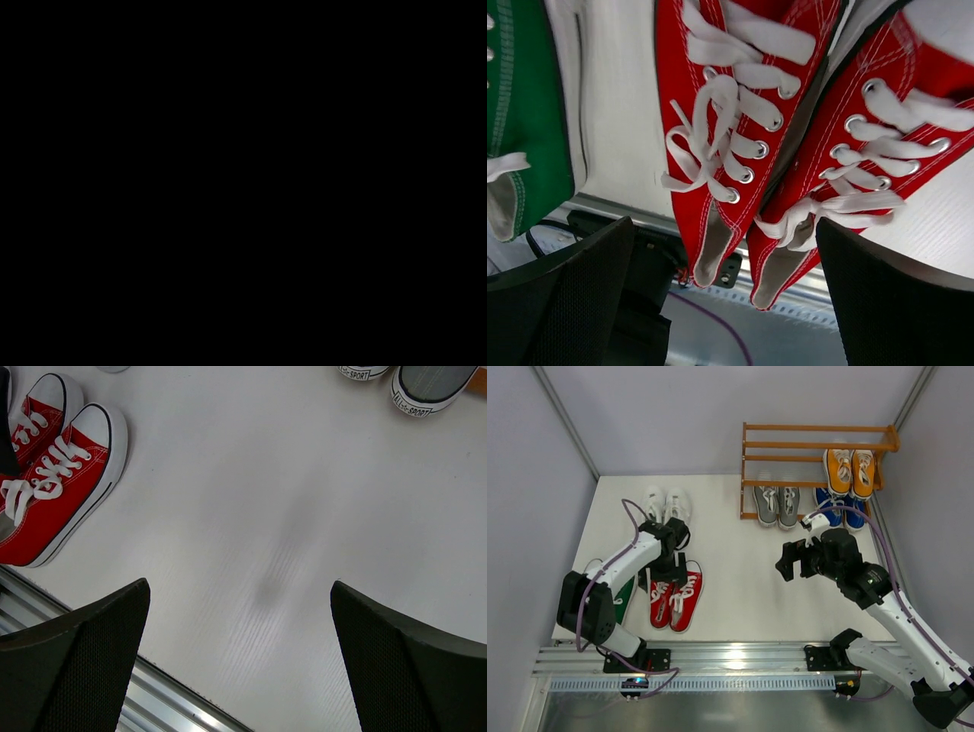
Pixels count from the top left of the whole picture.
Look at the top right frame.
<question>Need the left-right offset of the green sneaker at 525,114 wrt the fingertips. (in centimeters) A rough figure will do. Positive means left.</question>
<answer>12</answer>
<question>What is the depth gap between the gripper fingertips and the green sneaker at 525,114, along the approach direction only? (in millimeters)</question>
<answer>70</answer>
